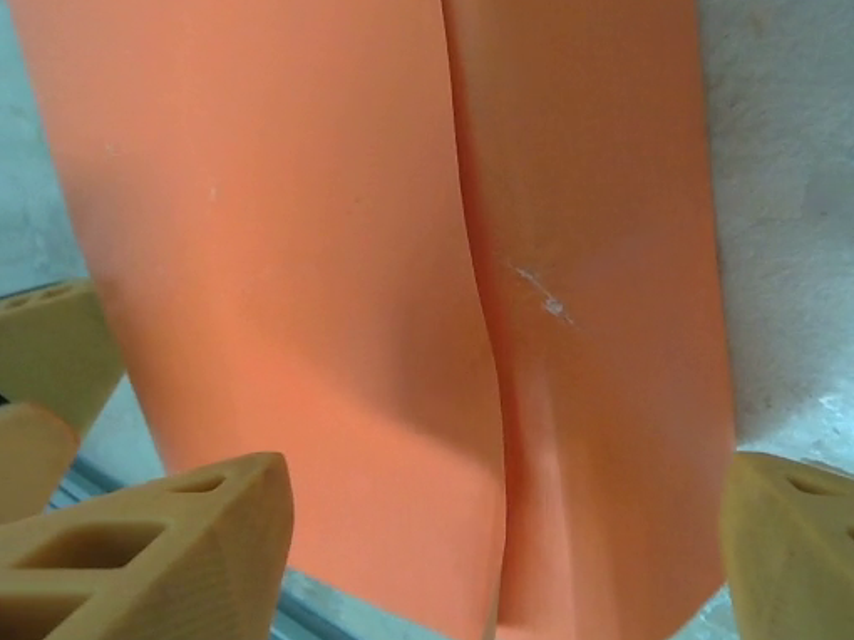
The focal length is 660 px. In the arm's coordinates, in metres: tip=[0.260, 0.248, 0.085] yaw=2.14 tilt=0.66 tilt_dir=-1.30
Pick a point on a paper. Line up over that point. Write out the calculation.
Paper: pixel (389, 183)
Where the gripper would land: (518, 473)
Error right in the picture ≈ -0.020 m
Error up in the picture ≈ 0.041 m
Picture right, in the arm's axes = (cos(yaw), sin(yaw)) = (cos(2.14), sin(2.14)) = (-0.539, 0.842)
Picture up, in the arm's axes = (-sin(yaw), cos(yaw)) = (-0.842, -0.539)
Move = error right * picture right + error up * picture up = -0.020 * (-0.539, 0.842) + 0.041 * (-0.842, -0.539) = (-0.024, -0.039) m
New position = tip + move = (0.260, 0.248) + (-0.024, -0.039) = (0.236, 0.209) m
Length of the move = sqrt((-0.024)^2 + (-0.039)^2) = 0.046 m
Lined up to begin with (within 0.02 m)? 0.046 >= 0.02, so no
